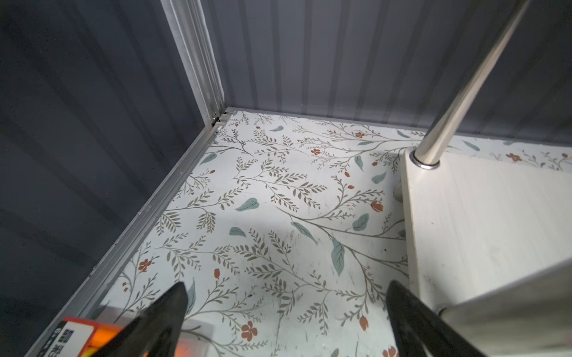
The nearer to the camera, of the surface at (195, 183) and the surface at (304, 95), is the surface at (195, 183).
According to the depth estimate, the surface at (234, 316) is 194 mm from the camera.
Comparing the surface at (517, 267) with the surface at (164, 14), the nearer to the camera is the surface at (517, 267).
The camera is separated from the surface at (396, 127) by 387 mm.
